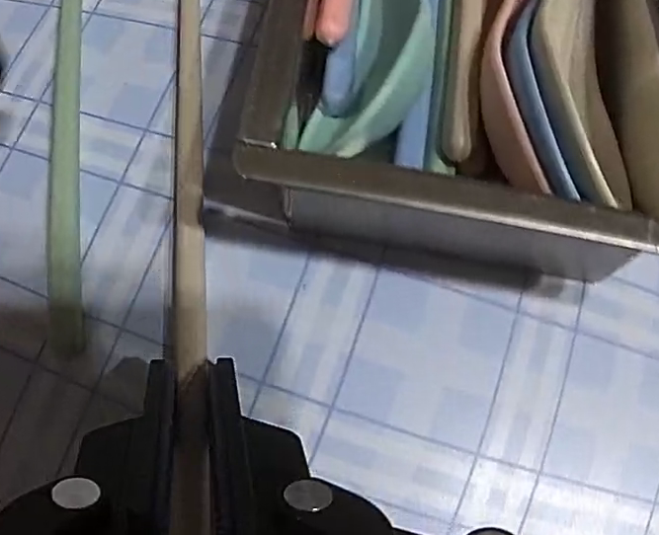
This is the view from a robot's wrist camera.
[INFO] more distant of the spot at pixel (552, 351) / the spot at pixel (268, 125): The spot at pixel (552, 351)
[INFO] the spot at pixel (164, 332) camera depth: 134 millimeters
[INFO] the spot at pixel (647, 67) / the spot at pixel (328, 321) distance: 97 millimeters
[INFO] viewer distance to the spot at pixel (328, 321): 137 millimeters
